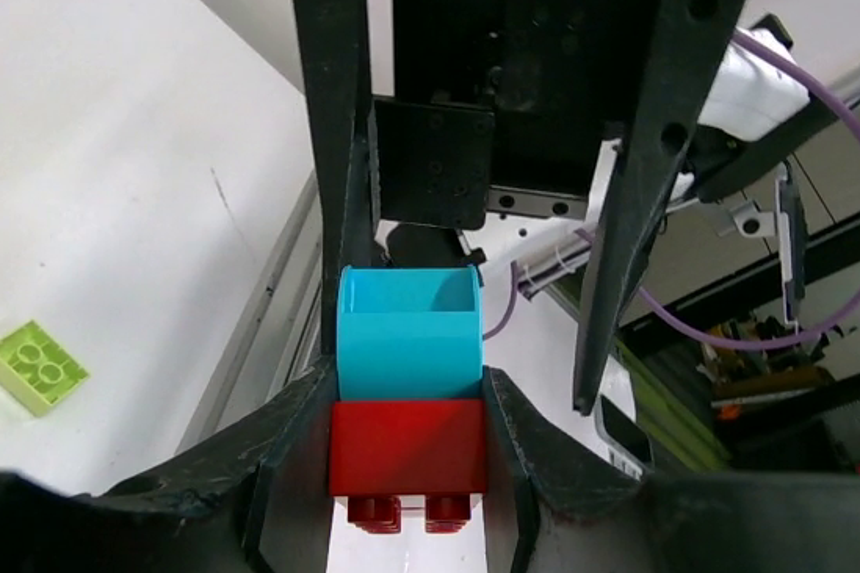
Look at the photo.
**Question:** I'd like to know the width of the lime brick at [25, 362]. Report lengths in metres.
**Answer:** 0.046 m

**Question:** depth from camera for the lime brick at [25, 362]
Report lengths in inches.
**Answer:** 13.8 in

